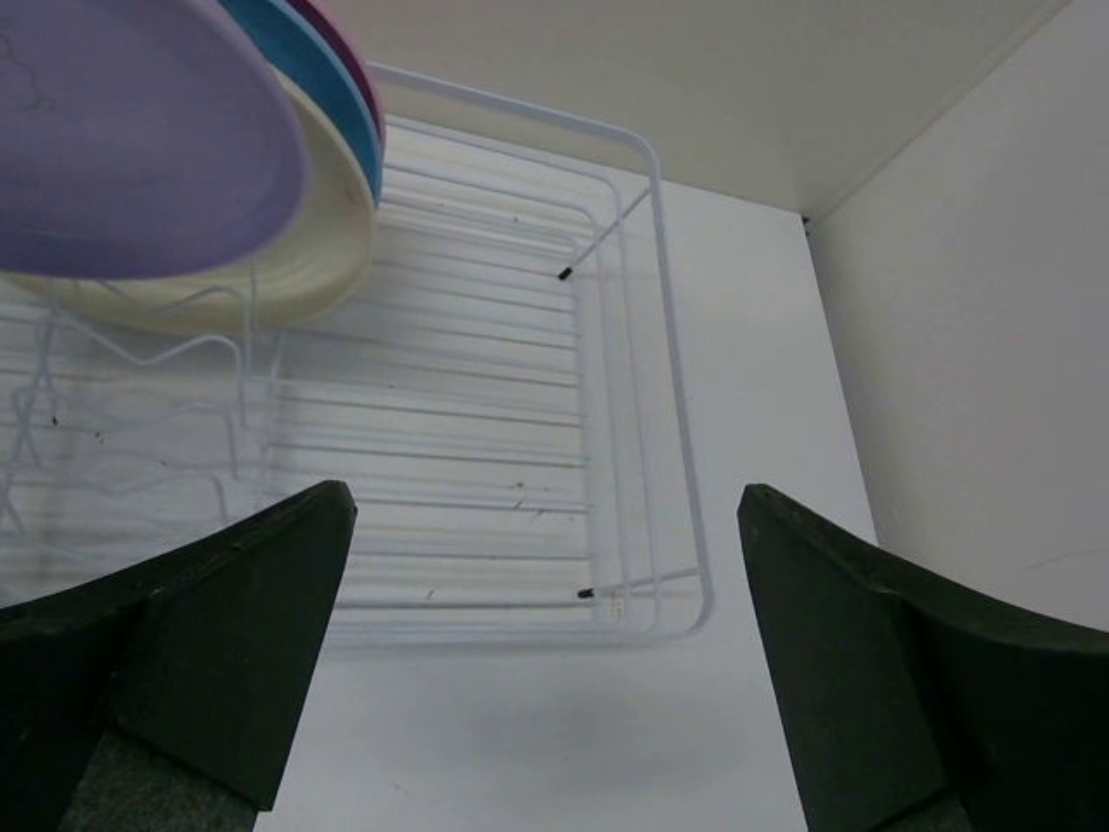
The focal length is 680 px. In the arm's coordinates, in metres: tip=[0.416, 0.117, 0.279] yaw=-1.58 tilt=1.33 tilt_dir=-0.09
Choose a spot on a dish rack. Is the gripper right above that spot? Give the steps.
Dish rack: at (491, 397)
Going straight down, the gripper lands at: (402, 636)
Offset right in the image ≈ 0.042 m
Offset up in the image ≈ 0.155 m
Image right, in the arm's axes = (cos(yaw), sin(yaw)) = (cos(-1.58), sin(-1.58)) = (-0.009, -1.000)
Image up, in the arm's axes = (-sin(yaw), cos(yaw)) = (1.000, -0.009)
Move = offset right × image right + offset up × image up = 0.042 × (-0.009, -1.000) + 0.155 × (1.000, -0.009) = (0.155, -0.043) m
Target = tip + move = (0.416, 0.117) + (0.155, -0.043) = (0.571, 0.074) m
Length of the move = √(0.155² + (-0.043)²) = 0.161 m
Lined up (within 0.02 m)? 0.161 ≥ 0.02, so no
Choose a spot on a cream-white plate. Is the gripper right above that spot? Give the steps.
Cream-white plate: at (309, 269)
Going straight down, the gripper lands at: (402, 636)
Offset right in the image ≈ -0.078 m
Offset up in the image ≈ 0.173 m
Image right, in the arm's axes = (cos(yaw), sin(yaw)) = (cos(-1.58), sin(-1.58)) = (-0.009, -1.000)
Image up, in the arm's axes = (-sin(yaw), cos(yaw)) = (1.000, -0.009)
Move = offset right × image right + offset up × image up = -0.078 × (-0.009, -1.000) + 0.173 × (1.000, -0.009) = (0.174, 0.076) m
Target = tip + move = (0.416, 0.117) + (0.174, 0.076) = (0.590, 0.193) m
Length of the move = √(0.174² + 0.076²) = 0.190 m
Lined up (within 0.02 m)? 0.190 ≥ 0.02, so no
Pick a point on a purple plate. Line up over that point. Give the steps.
Purple plate: at (156, 155)
Going straight down, the gripper lands at: (402, 636)
Offset right in the image ≈ -0.127 m
Offset up in the image ≈ 0.146 m
Image right, in the arm's axes = (cos(yaw), sin(yaw)) = (cos(-1.58), sin(-1.58)) = (-0.009, -1.000)
Image up, in the arm's axes = (-sin(yaw), cos(yaw)) = (1.000, -0.009)
Move = offset right × image right + offset up × image up = -0.127 × (-0.009, -1.000) + 0.146 × (1.000, -0.009) = (0.147, 0.126) m
Target = tip + move = (0.416, 0.117) + (0.147, 0.126) = (0.563, 0.243) m
Length of the move = √(0.147² + 0.126²) = 0.194 m
Lined up before moving (within 0.02 m)? 0.194 ≥ 0.02, so no
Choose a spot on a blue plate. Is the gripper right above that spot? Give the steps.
Blue plate: at (283, 35)
Going straight down, the gripper lands at: (402, 636)
Offset right in the image ≈ -0.094 m
Offset up in the image ≈ 0.208 m
Image right, in the arm's axes = (cos(yaw), sin(yaw)) = (cos(-1.58), sin(-1.58)) = (-0.009, -1.000)
Image up, in the arm's axes = (-sin(yaw), cos(yaw)) = (1.000, -0.009)
Move = offset right × image right + offset up × image up = -0.094 × (-0.009, -1.000) + 0.208 × (1.000, -0.009) = (0.209, 0.092) m
Target = tip + move = (0.416, 0.117) + (0.209, 0.092) = (0.625, 0.209) m
Length of the move = √(0.209² + 0.092²) = 0.228 m
Lined up (within 0.02 m)? 0.228 ≥ 0.02, so no
